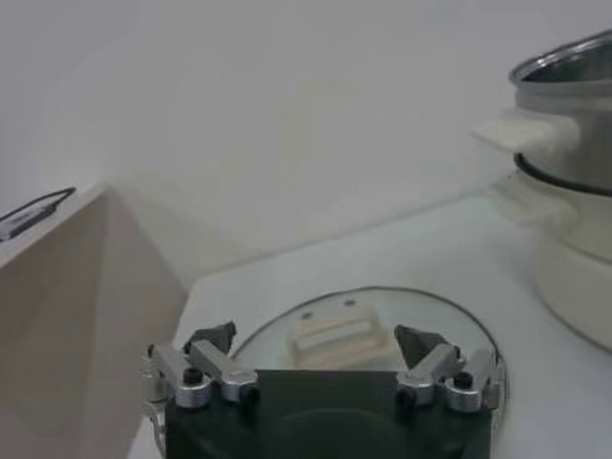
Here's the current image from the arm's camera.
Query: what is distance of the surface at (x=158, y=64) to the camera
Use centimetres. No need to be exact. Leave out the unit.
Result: 58
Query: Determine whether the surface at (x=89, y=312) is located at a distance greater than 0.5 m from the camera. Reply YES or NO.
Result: YES.
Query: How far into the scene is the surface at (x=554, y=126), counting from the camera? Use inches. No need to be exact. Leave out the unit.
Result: 11
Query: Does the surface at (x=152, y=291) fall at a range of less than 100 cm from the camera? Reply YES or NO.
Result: YES.
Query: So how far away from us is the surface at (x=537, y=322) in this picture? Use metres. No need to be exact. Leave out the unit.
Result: 0.39
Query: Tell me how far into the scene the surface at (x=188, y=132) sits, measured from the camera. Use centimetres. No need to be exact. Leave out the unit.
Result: 61
